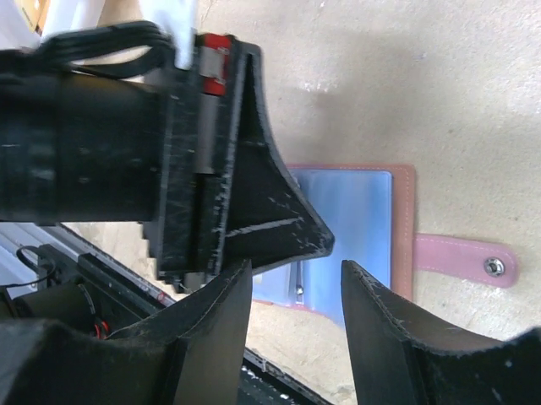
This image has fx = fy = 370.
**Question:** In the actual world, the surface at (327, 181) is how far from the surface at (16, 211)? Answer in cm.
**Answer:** 15.9 cm.

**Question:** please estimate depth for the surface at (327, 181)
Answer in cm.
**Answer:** 23.1 cm.

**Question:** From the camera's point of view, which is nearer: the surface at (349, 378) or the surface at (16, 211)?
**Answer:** The surface at (16, 211).

